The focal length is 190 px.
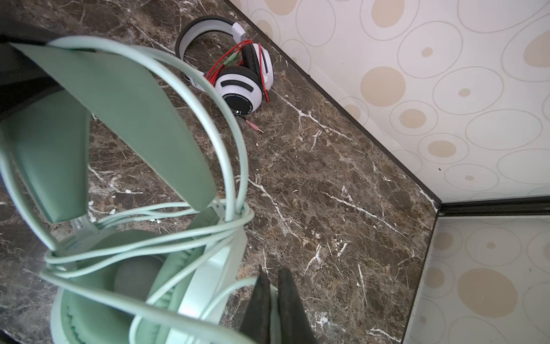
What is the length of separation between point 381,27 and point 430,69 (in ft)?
0.428

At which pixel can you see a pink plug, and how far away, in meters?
[254,125], 0.454 meters

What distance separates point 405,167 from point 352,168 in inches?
8.51

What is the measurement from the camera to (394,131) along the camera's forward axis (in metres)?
0.549

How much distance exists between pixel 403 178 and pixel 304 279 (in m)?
0.399

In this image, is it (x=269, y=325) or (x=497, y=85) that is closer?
(x=269, y=325)

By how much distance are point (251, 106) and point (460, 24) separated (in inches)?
15.22

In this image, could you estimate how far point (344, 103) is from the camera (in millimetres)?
571

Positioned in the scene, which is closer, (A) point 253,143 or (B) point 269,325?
(B) point 269,325

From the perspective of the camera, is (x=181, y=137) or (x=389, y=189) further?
(x=389, y=189)

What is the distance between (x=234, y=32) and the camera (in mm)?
434

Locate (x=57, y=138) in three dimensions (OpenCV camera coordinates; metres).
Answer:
(-0.162, -0.022, 0.143)

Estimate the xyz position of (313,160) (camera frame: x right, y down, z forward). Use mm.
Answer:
(99, -20, 488)

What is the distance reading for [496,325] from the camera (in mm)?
400

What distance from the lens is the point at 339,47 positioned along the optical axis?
0.472 meters

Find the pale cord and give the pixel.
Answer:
[243,169]

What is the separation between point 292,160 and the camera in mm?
470

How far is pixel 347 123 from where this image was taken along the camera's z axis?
0.547 meters

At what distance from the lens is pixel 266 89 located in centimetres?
42.4
